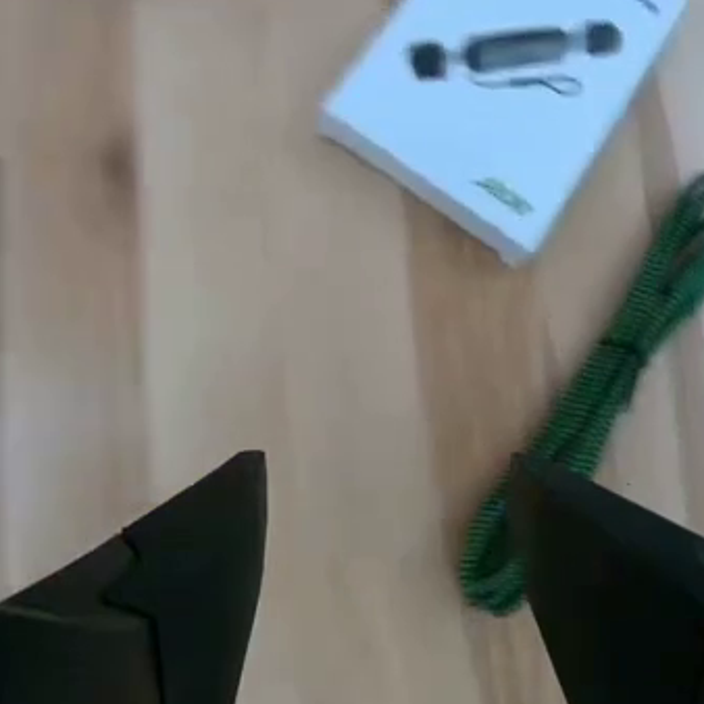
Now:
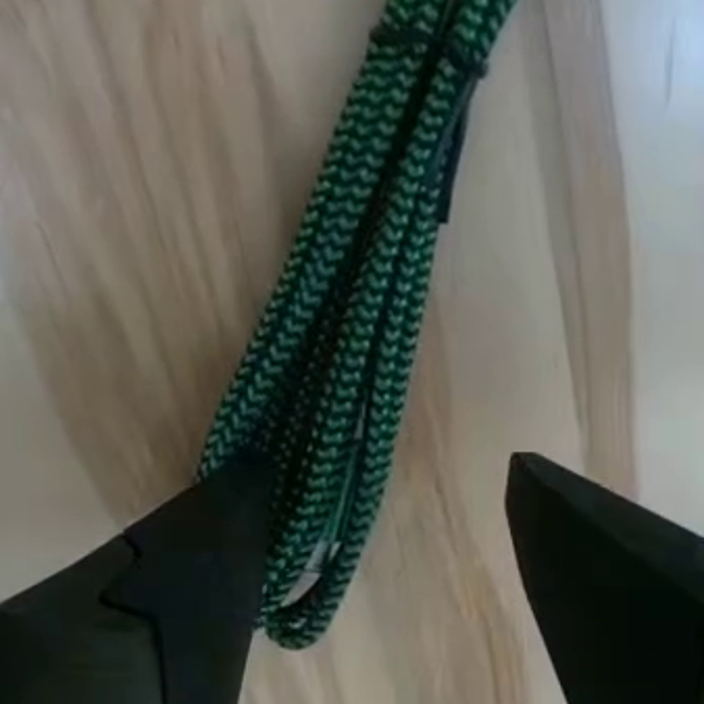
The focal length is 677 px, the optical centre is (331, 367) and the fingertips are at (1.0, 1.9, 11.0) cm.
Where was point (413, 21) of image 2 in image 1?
[622, 337]
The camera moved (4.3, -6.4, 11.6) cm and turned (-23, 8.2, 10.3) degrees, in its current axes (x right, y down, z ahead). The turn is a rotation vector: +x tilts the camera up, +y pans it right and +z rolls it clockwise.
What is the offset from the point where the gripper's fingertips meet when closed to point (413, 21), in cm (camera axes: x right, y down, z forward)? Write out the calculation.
Match in image 1: (622, 337)
Lens distortion: small
With the camera's turn undone = (622, 337) rotated by (23, -8.2, -10.3) degrees = (503, 5)
Parallax in x = 503 − 413 = 90 px
Pixels from centre = 503 − 331 = 172 px
Depth = (focal length × move right − pixels from centre × move ahead) / parallax = (677 × 4.3 − 172 × 11.6) / 90 = (2911.1 − 1995.2) / 90 = 915.9 / 90 = 10.2 cm
Right of the camera = (x − centre x) × depth / focal length = (413 − 331) × 10.2 / 677 = 1.2 cm
Down from the camera = (y − centre y) × depth / focal length = (21 − 367) × 10.2 / 677 = -5.2 cm
Offset = (right, down, depth) − fingertips = (1.2, -5.2, 10.2) − (1.0, 1.9, 11.0) = (0.2, -7.1, -0.8) cm
If I closed now, would that point be between the fingertips? no
